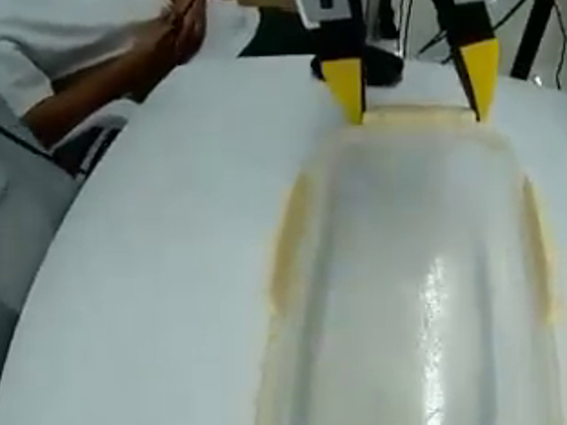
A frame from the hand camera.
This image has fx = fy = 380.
Input: What's the spatial distance between the spot at pixel (x=206, y=324) and the spot at pixel (x=467, y=86) (centimetres)? Number only.
Output: 20.2
Input: which one is more distant the spot at pixel (x=206, y=324) or the spot at pixel (x=467, y=86)
Output: spot at pixel (x=206, y=324)
Input: What's the camera's distance to the spot at pixel (x=195, y=300) (centimetres)? Number only.
Output: 23.9
